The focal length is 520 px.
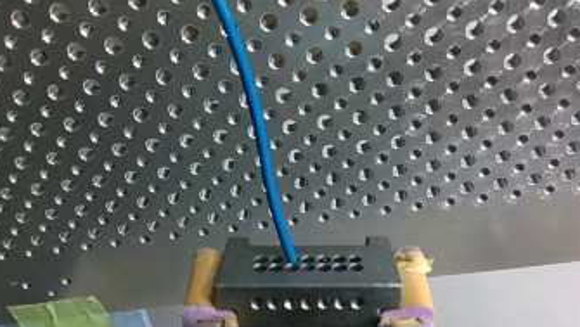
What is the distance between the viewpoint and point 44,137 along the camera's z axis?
0.993 ft

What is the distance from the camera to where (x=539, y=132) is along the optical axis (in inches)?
11.63

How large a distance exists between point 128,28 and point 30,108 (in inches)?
3.01

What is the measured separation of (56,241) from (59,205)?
0.032 m

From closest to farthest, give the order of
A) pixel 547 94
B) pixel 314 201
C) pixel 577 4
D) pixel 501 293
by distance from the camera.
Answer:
pixel 577 4 < pixel 547 94 < pixel 314 201 < pixel 501 293

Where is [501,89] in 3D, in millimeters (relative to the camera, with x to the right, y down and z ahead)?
(113, -40, 280)

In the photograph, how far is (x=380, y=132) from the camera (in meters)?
0.298

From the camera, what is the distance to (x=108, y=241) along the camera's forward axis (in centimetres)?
34.6

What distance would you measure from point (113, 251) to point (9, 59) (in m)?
0.138

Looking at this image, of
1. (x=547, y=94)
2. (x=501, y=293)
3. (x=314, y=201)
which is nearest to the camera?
(x=547, y=94)

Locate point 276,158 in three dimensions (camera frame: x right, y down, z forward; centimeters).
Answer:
(-0.8, -0.3, 30.7)

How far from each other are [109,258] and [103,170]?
74mm

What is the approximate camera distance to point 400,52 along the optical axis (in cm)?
26.9

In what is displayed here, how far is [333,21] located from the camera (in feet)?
0.852

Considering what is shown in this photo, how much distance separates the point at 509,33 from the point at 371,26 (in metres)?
0.070

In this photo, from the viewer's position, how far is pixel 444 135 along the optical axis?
0.974 ft

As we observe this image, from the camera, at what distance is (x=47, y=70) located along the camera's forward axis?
0.914 feet

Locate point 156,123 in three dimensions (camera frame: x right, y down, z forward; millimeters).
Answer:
(-74, -22, 295)

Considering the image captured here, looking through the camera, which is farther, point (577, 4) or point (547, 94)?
point (547, 94)

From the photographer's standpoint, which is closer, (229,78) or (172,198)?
(229,78)

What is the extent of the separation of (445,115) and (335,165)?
6.9cm

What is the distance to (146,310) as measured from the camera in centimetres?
42.7
